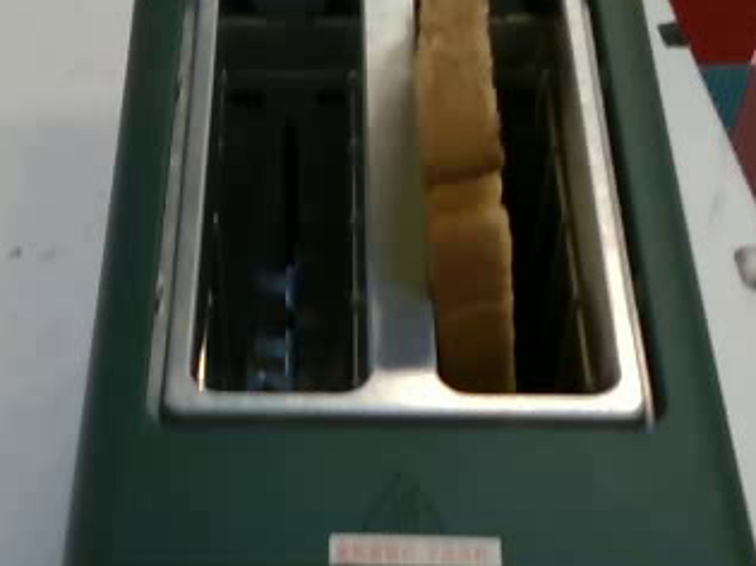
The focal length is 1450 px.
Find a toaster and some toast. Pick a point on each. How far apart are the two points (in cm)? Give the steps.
Toaster: pixel (409, 456), depth ≈ 27.0 cm
Toast: pixel (459, 147), depth ≈ 27.9 cm
Offset across the image ≈ 6.0 cm
Depth offset = 27.9 - 27.0 = 0.9 cm
Straight-line distance = √(offset across the image² + depth offset²) = √(6.0² + 0.9²) = 6.1 cm
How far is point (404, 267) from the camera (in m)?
0.30
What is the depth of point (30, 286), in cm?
53.1
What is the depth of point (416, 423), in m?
0.28
